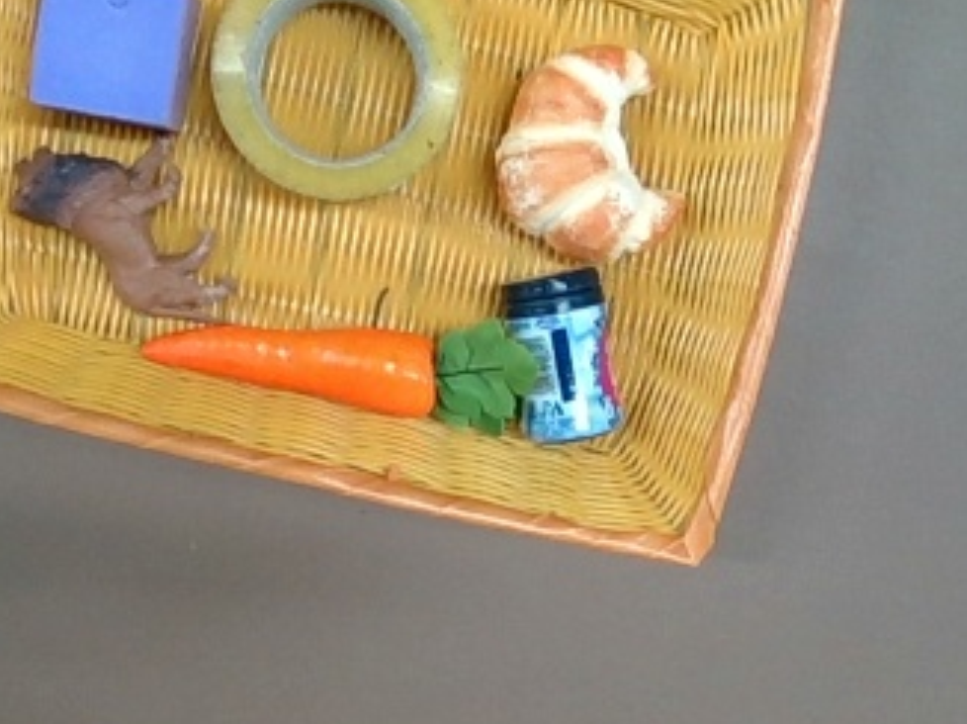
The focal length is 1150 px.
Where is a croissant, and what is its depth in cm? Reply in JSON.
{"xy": [573, 194], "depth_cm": 52.9}
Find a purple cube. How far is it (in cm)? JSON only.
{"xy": [120, 25], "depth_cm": 49.0}
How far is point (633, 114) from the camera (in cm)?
55.8
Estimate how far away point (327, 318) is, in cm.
57.2
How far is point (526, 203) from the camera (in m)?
0.54
